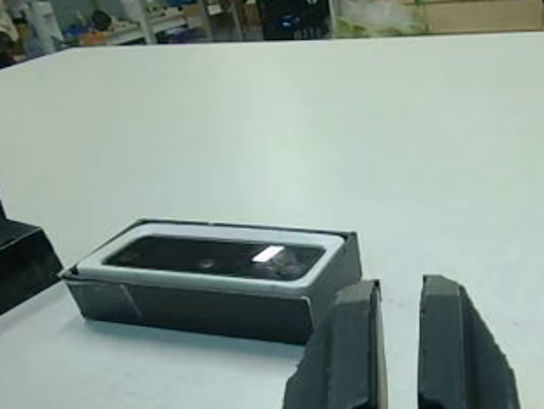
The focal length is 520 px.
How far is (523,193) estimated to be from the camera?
0.849 ft

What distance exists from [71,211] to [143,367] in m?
0.178

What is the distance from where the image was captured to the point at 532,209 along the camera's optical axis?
0.796 feet

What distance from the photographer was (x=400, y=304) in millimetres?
197

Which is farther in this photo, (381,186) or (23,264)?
(381,186)

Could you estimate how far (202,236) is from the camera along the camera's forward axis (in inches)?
9.27

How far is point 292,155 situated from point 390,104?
0.118m

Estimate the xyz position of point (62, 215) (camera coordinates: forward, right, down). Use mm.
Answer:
(349, -119, 9)

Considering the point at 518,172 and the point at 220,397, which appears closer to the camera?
the point at 220,397

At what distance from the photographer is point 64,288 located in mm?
264

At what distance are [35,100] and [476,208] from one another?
0.541 metres

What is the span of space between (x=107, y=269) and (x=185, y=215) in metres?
0.097

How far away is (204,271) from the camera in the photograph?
8.12 inches

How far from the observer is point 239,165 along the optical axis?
1.221 ft

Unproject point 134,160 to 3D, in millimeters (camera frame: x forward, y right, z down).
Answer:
(422, -95, -28)

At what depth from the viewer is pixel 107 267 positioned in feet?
0.733

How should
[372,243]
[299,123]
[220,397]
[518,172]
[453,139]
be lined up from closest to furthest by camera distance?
1. [220,397]
2. [372,243]
3. [518,172]
4. [453,139]
5. [299,123]

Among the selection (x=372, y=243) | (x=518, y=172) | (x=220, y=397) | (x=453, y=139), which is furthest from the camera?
(x=453, y=139)

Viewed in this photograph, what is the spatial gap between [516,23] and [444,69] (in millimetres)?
2184

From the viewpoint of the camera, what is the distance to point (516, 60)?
49.9 centimetres

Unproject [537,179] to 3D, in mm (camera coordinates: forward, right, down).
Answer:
(271, 143, -17)

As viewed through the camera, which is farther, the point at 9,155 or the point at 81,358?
the point at 9,155

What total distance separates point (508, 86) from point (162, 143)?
0.921 ft
